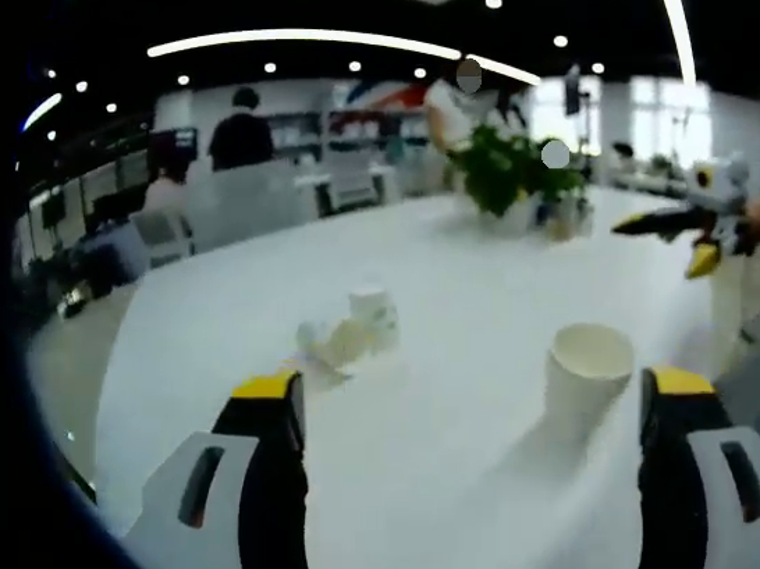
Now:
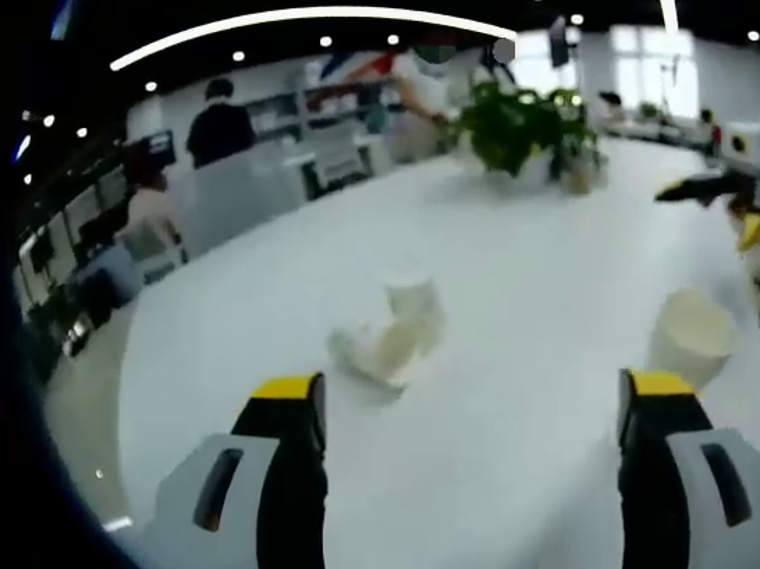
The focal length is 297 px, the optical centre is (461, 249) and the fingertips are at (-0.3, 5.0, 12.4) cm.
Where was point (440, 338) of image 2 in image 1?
[392, 343]
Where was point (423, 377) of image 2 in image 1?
[368, 372]
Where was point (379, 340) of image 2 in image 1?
[333, 333]
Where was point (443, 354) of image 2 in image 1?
[394, 357]
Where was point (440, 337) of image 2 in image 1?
[392, 342]
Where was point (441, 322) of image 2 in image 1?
[392, 330]
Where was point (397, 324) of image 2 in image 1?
[350, 323]
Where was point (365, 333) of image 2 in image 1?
[324, 327]
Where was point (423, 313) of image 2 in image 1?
[377, 319]
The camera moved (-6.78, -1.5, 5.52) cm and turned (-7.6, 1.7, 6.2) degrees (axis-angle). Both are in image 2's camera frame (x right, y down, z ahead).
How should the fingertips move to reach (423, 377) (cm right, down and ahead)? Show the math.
In image 1: (368, 372)
Lens distortion: too large to triangulate
Depth ≈ 28.3 cm
Right of the camera ≈ -3.8 cm
Down from the camera ≈ 13.2 cm
From the fingertips = (right, down, depth) - fingertips = (-3.8, 13.2, 28.3) - (-0.3, 5.0, 12.4) = (-3.5, 8.2, 15.9) cm
If I closed now, would that point be between the fingertips? no
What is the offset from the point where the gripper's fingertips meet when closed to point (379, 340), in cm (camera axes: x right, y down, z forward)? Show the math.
In image 1: (333, 333)
Lens distortion: too large to triangulate
Depth ≈ 24.8 cm
Right of the camera ≈ -7.3 cm
Down from the camera ≈ 8.1 cm
From the fingertips = (right, down, depth) - fingertips = (-7.3, 8.1, 24.8) - (-0.3, 5.0, 12.4) = (-7.0, 3.1, 12.4) cm
If I closed now, would that point be between the fingertips? no
